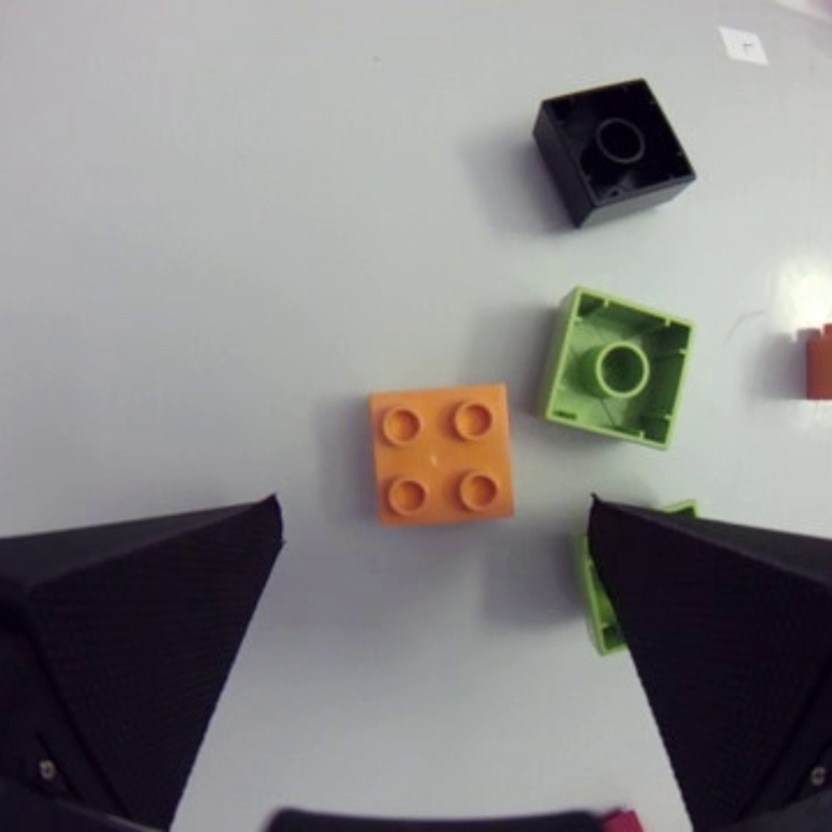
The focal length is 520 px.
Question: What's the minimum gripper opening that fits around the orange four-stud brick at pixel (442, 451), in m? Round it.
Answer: 0.03 m

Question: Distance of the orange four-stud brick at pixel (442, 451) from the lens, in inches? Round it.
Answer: 5 in

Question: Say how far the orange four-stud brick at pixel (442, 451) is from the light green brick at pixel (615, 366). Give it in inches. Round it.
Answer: 2 in

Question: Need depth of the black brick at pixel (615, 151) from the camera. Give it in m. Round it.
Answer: 0.12 m

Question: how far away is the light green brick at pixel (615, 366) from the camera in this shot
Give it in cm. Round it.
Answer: 12 cm

